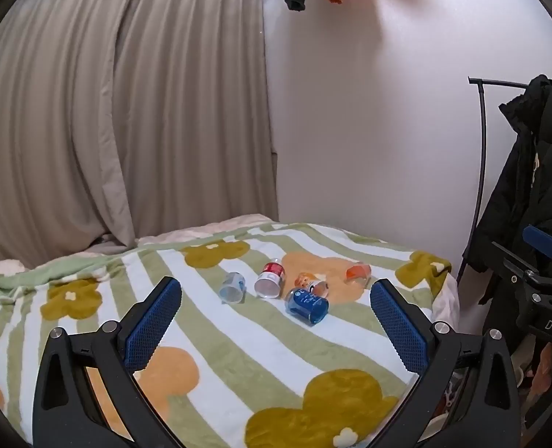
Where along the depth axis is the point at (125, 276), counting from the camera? Around 605 mm
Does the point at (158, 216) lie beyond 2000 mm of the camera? No
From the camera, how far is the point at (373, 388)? Around 266 mm
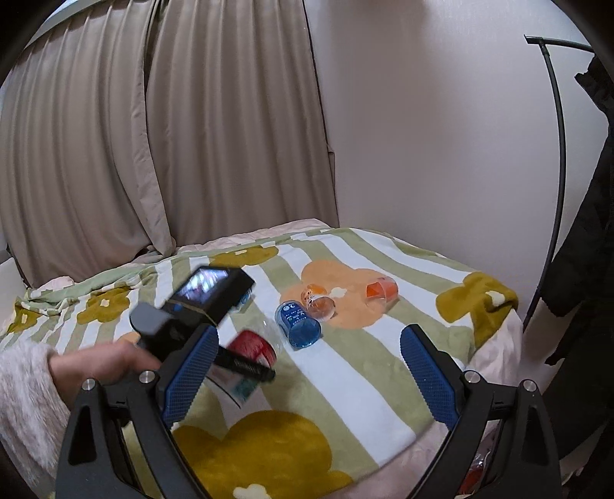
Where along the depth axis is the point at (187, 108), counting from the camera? Around 797 mm
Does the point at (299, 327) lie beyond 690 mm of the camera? No
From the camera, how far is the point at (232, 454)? Around 210 mm
